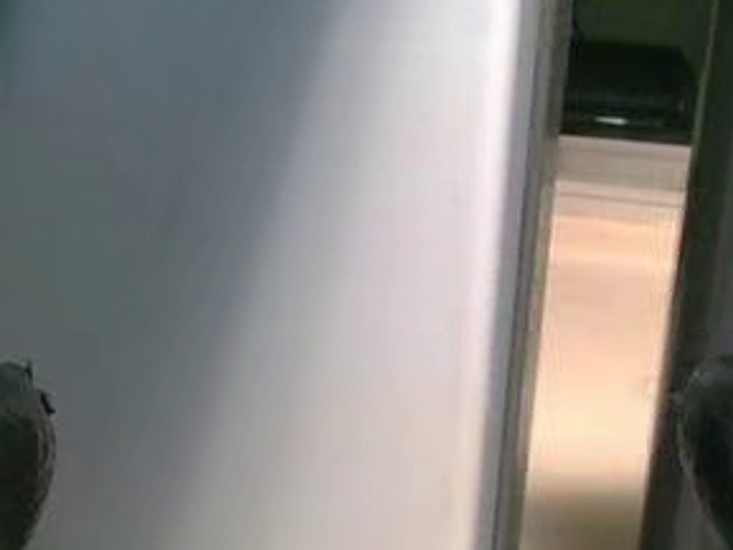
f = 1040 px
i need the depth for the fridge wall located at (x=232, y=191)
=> About 18.9 centimetres
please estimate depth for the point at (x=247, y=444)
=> About 20.2 centimetres
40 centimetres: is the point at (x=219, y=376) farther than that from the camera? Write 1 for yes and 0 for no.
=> 0
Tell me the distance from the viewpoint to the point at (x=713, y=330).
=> About 17.3 centimetres
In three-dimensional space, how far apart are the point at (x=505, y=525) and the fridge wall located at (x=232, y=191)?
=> About 8.1 centimetres
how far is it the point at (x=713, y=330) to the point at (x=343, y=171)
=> About 6.7 centimetres
